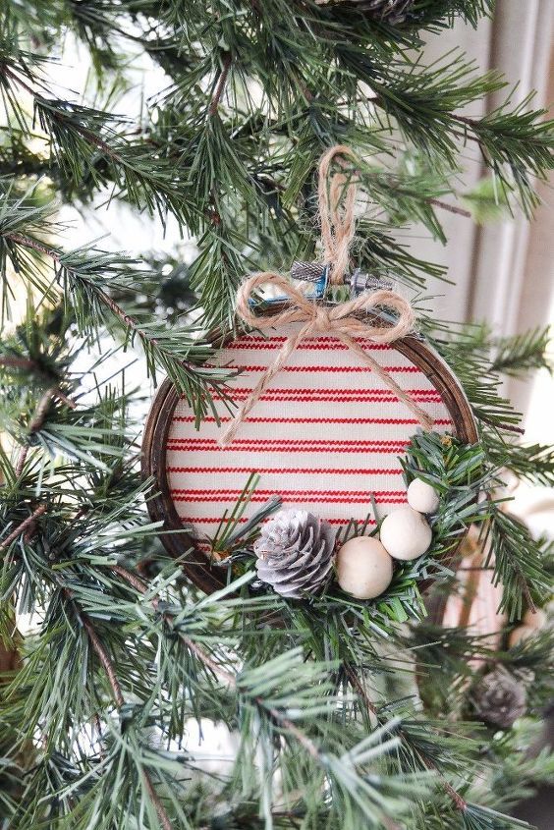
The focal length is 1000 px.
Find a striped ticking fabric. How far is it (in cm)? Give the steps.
Location: (302, 434)
Endpoints: (168, 473), (439, 395)
Span in the image = sqrt((439 - 168)**2 + (473 - 395)**2) = 282 px
Actual span ~ 8.7 cm
Depth = focal length * actual span / span in the image = 1000 * 8.7 / 282 = 30.9 cm
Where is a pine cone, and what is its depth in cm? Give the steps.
Location: (295, 553)
Endpoints: (288, 597), (302, 510)
Span in the image = sqrt((302 - 288)**2 + (597 - 510)**2) = 88 px
Actual span ~ 2.6 cm
Depth = focal length * actual span / span in the image = 1000 * 2.6 / 88 = 29.5 cm
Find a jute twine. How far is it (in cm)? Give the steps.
Location: (328, 315)
Endpoints: (225, 445), (346, 147)
Span in the image = sqrt((346 - 225)**2 + (445 - 147)**2) = 322 px
Actual span ~ 9.3 cm
Depth = focal length * actual span / span in the image = 1000 * 9.3 / 322 = 28.9 cm
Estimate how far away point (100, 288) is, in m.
0.28
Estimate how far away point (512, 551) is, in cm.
31.6
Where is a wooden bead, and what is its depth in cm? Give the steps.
Location: (363, 568)
Endpoints: (358, 536), (369, 598)
Span in the image = sqrt((369 - 358)**2 + (598 - 536)**2) = 63 px
Actual span ~ 1.9 cm
Depth = focal length * actual span / span in the image = 1000 * 1.9 / 63 = 30.2 cm
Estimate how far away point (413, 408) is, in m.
0.30
